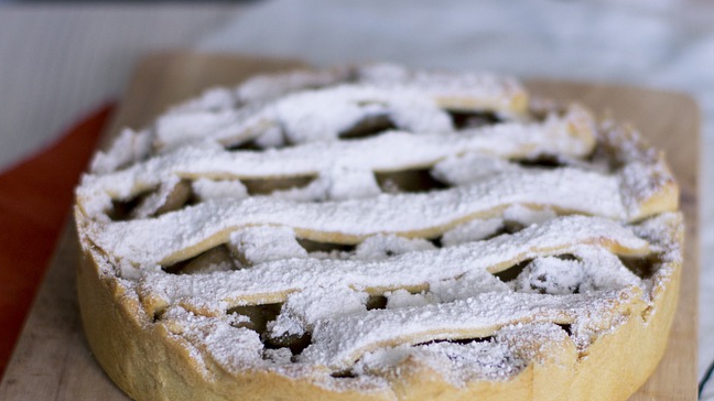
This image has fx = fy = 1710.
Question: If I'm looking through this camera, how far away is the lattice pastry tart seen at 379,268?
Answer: 632 mm

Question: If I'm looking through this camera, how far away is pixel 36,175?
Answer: 798 mm

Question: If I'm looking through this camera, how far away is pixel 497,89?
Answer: 740 mm

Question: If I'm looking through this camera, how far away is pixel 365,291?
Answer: 629 mm

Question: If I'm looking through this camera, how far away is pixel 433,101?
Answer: 734 mm

